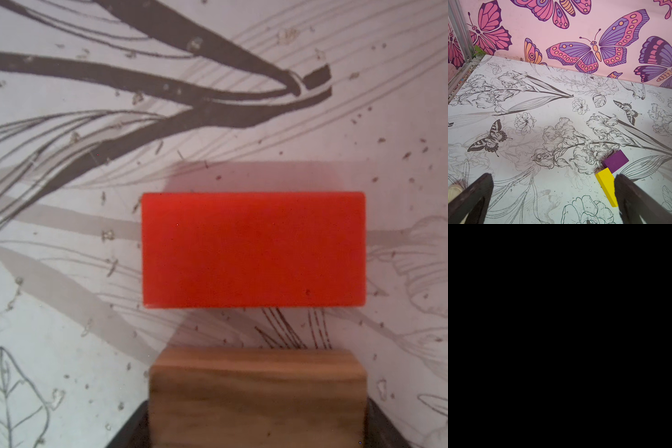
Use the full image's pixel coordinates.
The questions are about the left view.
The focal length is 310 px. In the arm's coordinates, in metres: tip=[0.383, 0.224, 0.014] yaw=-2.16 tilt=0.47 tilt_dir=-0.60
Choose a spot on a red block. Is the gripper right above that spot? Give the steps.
Red block: pixel (253, 250)
Where the gripper would land: (258, 419)
Error right in the image ≈ -0.002 m
Error up in the image ≈ 0.049 m
Image right, in the arm's axes = (cos(yaw), sin(yaw)) = (cos(-2.16), sin(-2.16)) = (-0.556, -0.831)
Image up, in the arm's axes = (-sin(yaw), cos(yaw)) = (0.831, -0.556)
Move = error right · image right + error up · image up = -0.002 · (-0.556, -0.831) + 0.049 · (0.831, -0.556) = (0.042, -0.026) m
New position = tip + move = (0.383, 0.224) + (0.042, -0.026) = (0.425, 0.198) m
Distance to move = √(0.042² + (-0.026)²) = 0.049 m
Lined up (within 0.02 m)? 0.049 ≥ 0.02, so no
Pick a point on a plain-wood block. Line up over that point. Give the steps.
Plain-wood block: pixel (256, 391)
Where the gripper would land: (258, 419)
Error right in the image ≈ -0.001 m
Error up in the image ≈ 0.014 m
Image right, in the arm's axes = (cos(yaw), sin(yaw)) = (cos(-2.16), sin(-2.16)) = (-0.556, -0.831)
Image up, in the arm's axes = (-sin(yaw), cos(yaw)) = (0.831, -0.556)
Move = error right · image right + error up · image up = -0.001 · (-0.556, -0.831) + 0.014 · (0.831, -0.556) = (0.012, -0.007) m
New position = tip + move = (0.383, 0.224) + (0.012, -0.007) = (0.395, 0.217) m
Distance to move = √(0.012² + (-0.007)²) = 0.014 m
Lined up before moving (within 0.02 m)? 0.014 < 0.02, so yes
